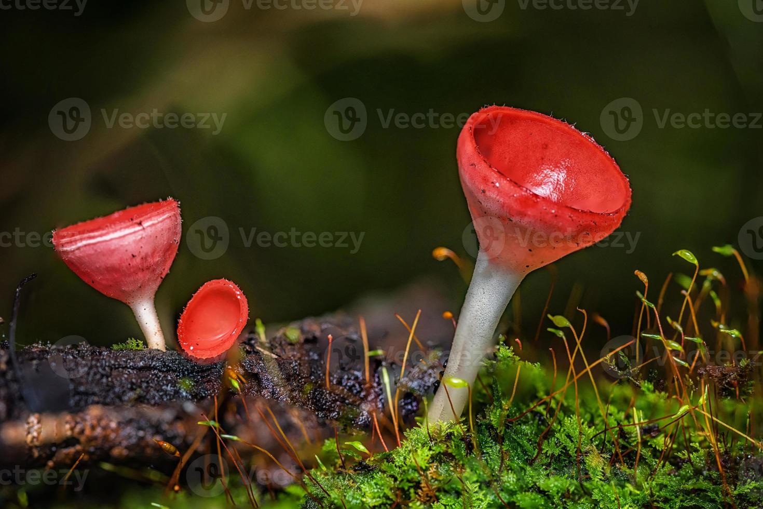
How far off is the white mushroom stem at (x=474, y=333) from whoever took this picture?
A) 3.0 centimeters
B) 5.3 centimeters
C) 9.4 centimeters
C) 9.4 centimeters
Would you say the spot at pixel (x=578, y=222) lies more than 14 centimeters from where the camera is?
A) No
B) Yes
A) No
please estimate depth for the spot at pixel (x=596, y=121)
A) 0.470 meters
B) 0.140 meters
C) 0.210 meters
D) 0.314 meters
B) 0.140 meters
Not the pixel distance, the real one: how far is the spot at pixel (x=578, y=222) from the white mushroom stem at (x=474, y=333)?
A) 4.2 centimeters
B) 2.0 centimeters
B) 2.0 centimeters
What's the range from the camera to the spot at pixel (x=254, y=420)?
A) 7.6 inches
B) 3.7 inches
B) 3.7 inches
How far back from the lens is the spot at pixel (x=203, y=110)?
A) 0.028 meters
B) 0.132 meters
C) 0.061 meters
B) 0.132 meters
